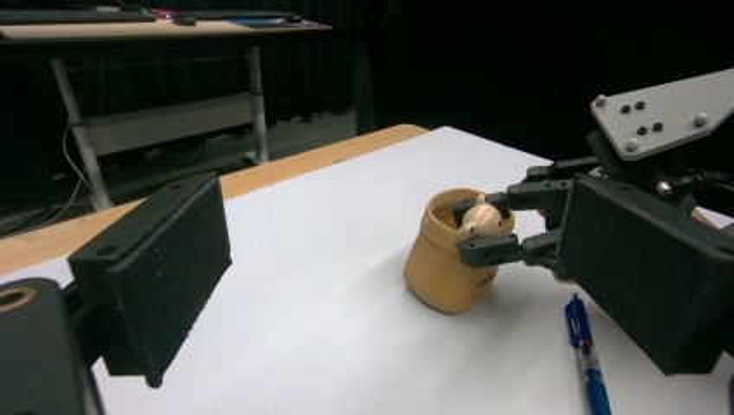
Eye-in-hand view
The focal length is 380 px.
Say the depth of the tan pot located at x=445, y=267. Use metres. 0.294 m
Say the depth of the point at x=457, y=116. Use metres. 1.256 m
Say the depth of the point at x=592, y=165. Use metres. 0.264 m
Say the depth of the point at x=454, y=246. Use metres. 0.282 m
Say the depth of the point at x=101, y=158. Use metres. 1.795 m
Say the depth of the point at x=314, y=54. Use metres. 2.480 m
